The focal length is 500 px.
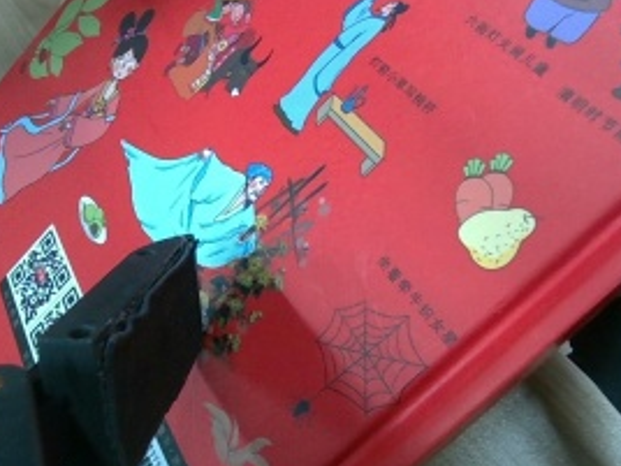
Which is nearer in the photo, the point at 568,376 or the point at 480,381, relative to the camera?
the point at 480,381

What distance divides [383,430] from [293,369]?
1.8 cm

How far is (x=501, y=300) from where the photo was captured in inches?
2.77

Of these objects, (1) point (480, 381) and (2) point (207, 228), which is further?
(2) point (207, 228)

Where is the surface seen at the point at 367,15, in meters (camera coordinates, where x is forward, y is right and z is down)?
(0.096, 0.011, -0.042)

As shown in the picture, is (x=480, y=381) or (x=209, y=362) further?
(x=209, y=362)

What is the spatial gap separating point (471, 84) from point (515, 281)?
0.110 ft

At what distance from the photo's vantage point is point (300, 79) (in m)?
0.10

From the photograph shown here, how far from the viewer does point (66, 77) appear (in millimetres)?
157

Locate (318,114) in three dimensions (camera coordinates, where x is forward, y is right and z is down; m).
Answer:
(0.095, 0.002, -0.022)

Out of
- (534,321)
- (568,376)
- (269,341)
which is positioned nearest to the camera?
(534,321)

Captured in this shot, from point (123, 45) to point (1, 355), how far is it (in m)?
0.09

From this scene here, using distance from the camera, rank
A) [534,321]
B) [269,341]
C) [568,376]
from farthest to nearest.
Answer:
[568,376], [269,341], [534,321]

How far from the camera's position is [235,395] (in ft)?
0.29

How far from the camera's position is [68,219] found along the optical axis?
0.13m

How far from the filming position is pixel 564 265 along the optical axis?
2.66 inches

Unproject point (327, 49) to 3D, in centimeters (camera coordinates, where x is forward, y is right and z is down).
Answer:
(9.9, 0.4, -3.6)

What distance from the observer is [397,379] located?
0.07 metres

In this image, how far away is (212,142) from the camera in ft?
0.35

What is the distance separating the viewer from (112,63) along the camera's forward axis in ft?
0.47

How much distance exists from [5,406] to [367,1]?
0.289 ft

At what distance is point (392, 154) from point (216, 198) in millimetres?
38

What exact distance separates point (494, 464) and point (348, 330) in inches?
2.23
